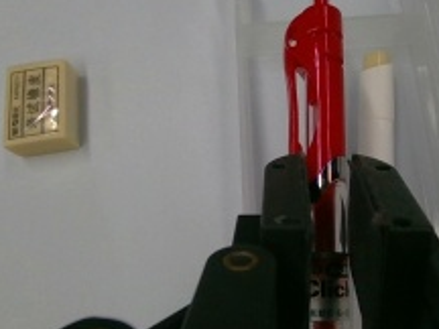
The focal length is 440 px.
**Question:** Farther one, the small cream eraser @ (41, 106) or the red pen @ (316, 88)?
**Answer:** The small cream eraser is further away.

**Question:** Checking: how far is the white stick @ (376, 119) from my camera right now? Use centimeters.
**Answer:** Its depth is about 15.1 centimeters.

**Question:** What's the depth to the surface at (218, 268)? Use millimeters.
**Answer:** It's 65 millimeters away.

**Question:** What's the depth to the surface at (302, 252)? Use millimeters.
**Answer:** Close to 68 millimeters.

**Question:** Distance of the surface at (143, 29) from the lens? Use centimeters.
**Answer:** 19.0 centimeters.

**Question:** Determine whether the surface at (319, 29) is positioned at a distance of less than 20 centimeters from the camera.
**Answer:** yes

